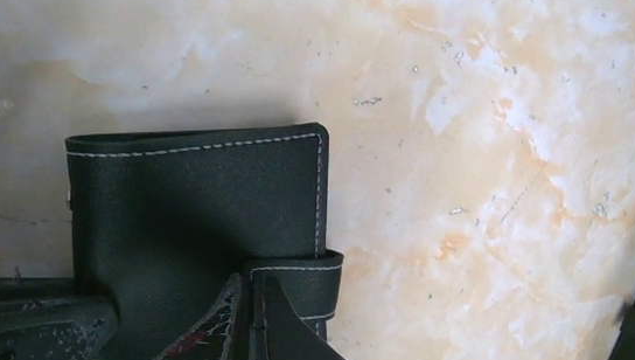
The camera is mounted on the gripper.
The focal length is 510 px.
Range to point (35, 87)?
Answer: 12.8 centimeters.
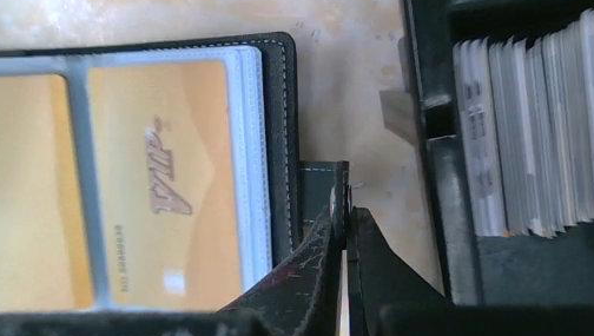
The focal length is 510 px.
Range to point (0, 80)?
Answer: 18.3 centimeters.
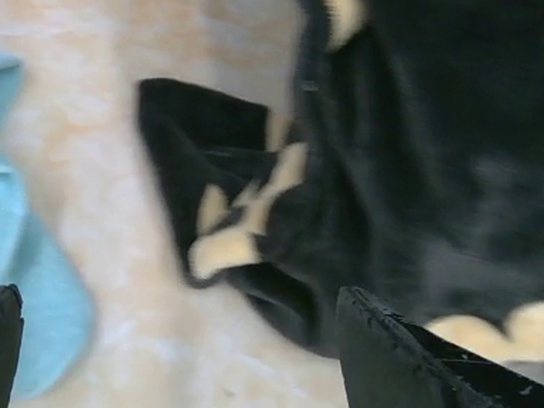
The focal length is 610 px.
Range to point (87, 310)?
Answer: 30.4 centimeters.
